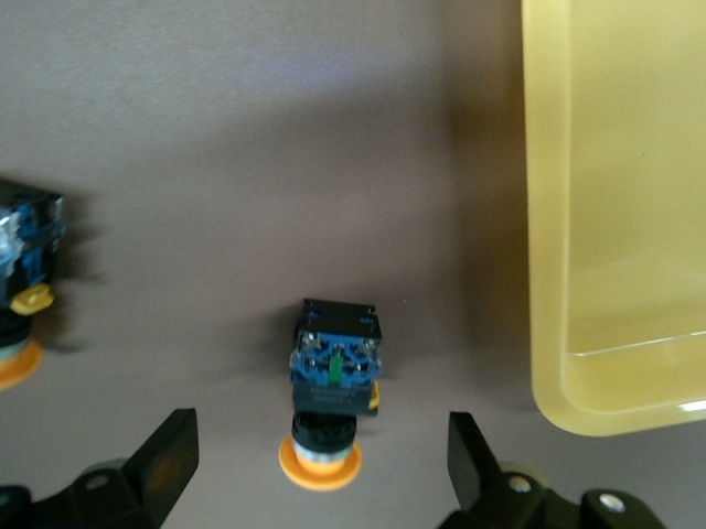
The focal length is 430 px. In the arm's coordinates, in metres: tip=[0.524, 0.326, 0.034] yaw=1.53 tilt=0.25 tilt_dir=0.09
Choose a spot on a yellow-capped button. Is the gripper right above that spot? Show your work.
Yellow-capped button: pixel (331, 380)
Spot straight below the gripper: (328, 405)
Offset right in the image ≈ 0.002 m
Offset up in the image ≈ 0.012 m
Image right, in the arm's axes = (cos(yaw), sin(yaw)) = (cos(1.53), sin(1.53)) = (0.041, 0.999)
Image up, in the arm's axes = (-sin(yaw), cos(yaw)) = (-0.999, 0.041)
Move = offset right × image right + offset up × image up = 0.002 × (0.041, 0.999) + 0.012 × (-0.999, 0.041) = (-0.012, 0.002) m
New position = tip + move = (0.524, 0.326) + (-0.012, 0.002) = (0.512, 0.328) m
Length of the move = √((-0.012)² + 0.002²) = 0.012 m
Lined up (within 0.02 m)? 0.012 < 0.02, so yes
